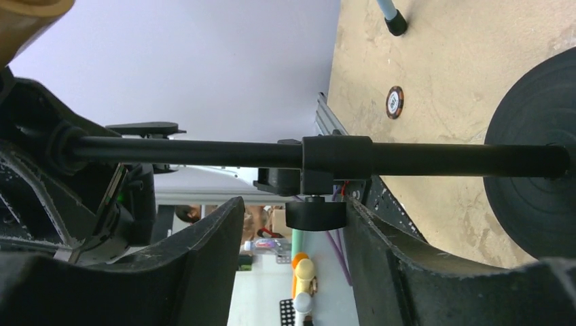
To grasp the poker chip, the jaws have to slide right.
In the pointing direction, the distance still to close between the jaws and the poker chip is 22 centimeters.
